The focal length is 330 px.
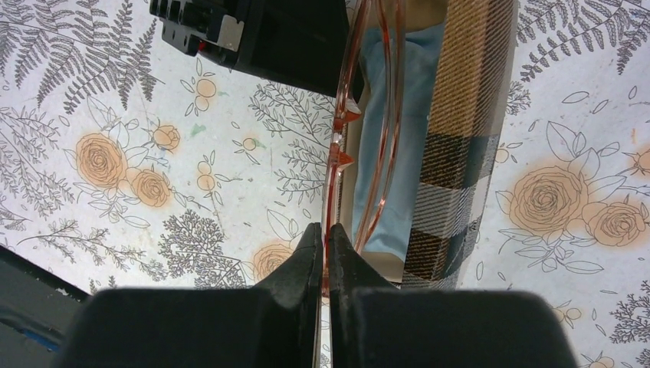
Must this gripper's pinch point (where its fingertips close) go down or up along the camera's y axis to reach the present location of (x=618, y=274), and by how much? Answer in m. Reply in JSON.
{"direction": "down", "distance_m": 0.033}

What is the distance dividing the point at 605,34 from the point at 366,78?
12.0cm

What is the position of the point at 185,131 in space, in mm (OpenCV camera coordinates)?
(-93, -37, 214)

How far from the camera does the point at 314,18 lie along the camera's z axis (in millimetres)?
132

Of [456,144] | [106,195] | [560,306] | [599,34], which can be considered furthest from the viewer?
[106,195]

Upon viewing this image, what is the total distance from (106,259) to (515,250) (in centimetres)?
29.1

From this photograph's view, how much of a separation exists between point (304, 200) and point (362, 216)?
0.039 metres

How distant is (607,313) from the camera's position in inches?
7.95

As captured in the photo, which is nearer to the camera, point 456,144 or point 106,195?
point 456,144

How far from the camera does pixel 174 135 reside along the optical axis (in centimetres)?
21.6

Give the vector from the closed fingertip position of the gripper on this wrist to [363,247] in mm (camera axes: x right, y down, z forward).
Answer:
(23, 18, 56)

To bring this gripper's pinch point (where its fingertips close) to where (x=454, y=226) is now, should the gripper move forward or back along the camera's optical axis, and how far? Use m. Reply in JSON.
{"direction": "back", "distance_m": 0.039}

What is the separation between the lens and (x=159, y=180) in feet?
0.744

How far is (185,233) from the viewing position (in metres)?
0.235

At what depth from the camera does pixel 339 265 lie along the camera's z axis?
0.301 ft

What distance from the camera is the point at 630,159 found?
17.7cm

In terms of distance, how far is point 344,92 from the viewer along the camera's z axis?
168 millimetres

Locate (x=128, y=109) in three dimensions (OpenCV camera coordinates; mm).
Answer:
(-131, -52, 216)

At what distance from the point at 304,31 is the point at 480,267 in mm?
172

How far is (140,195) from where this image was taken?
9.16 inches

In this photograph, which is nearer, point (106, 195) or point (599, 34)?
point (599, 34)

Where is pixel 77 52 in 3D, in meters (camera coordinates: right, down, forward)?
(-0.162, -0.087, 0.211)

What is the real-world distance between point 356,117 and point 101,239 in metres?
0.214

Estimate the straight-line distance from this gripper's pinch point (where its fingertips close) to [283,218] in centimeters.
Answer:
7.6

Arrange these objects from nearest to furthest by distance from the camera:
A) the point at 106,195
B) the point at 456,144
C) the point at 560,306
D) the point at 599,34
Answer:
the point at 456,144, the point at 599,34, the point at 560,306, the point at 106,195

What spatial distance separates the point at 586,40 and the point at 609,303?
0.509 feet

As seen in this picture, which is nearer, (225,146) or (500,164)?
(500,164)
